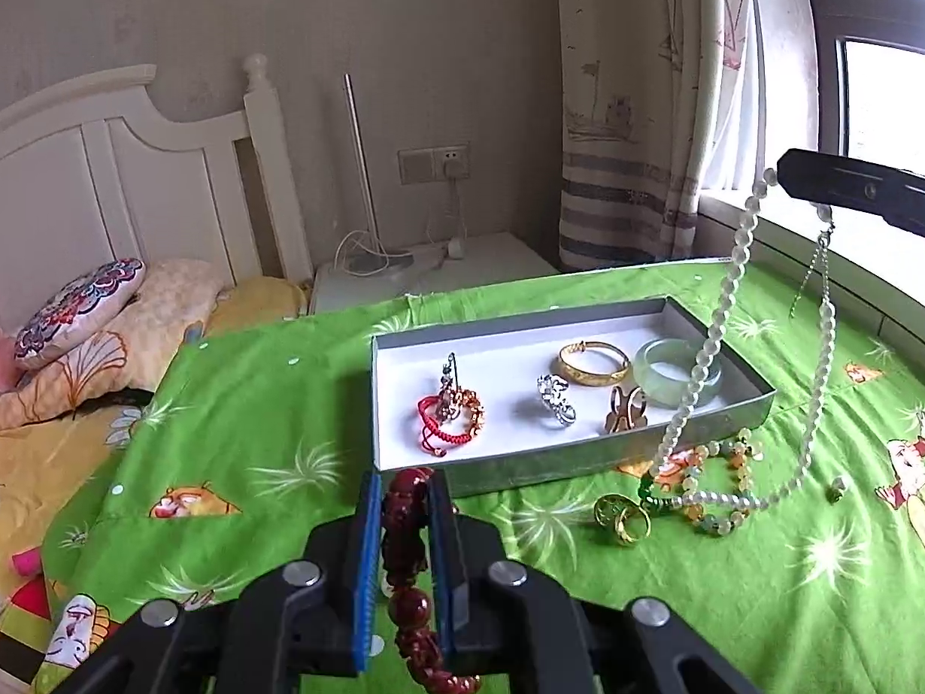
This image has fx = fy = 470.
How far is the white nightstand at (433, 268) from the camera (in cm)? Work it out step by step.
True span ≈ 52.2 cm
Edge pixels: (313, 288), (534, 252)
Span in the image = √((534 − 313)² + (288 − 252)²) = 224 px
Depth = focal length × true span / span in the image = 470 × 52.2 / 224 = 109.5 cm
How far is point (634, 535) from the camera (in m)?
0.233
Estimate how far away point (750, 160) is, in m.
0.636
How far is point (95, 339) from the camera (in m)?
0.778
